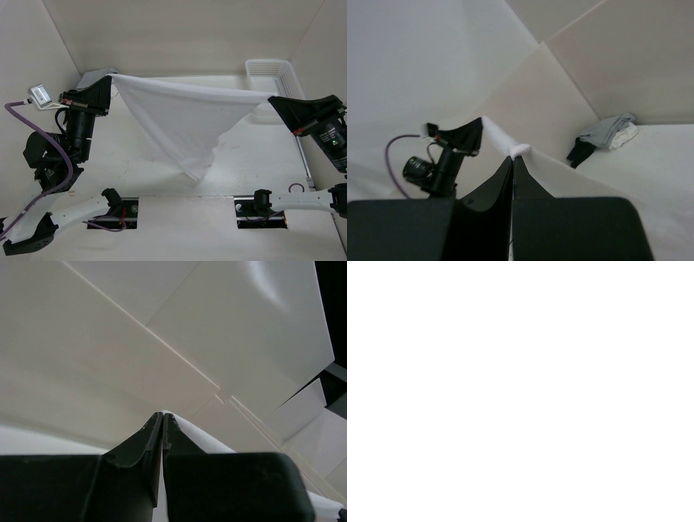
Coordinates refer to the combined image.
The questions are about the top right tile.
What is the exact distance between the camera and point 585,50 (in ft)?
3.011

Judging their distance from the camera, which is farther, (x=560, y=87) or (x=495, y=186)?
(x=560, y=87)

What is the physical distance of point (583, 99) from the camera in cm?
116.9

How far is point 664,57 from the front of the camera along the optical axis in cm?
70.0

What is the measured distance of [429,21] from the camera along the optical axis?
0.903 metres

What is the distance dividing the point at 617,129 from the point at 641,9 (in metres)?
0.493

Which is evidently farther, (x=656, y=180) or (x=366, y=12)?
(x=366, y=12)

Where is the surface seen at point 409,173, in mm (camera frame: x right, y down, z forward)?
(-256, 93, 486)

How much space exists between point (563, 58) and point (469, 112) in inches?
20.71

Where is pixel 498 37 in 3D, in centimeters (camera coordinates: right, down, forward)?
(-11.2, -46.3, 103.5)

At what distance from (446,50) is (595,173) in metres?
0.851

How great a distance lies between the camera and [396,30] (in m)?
0.855

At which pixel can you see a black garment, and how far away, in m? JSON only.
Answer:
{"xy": [579, 153], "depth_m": 1.077}

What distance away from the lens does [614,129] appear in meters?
0.974

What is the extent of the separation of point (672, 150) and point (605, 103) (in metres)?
0.412

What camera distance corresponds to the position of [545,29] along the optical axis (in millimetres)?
1002

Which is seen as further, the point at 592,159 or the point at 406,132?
the point at 592,159

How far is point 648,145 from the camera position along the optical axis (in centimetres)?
85.0
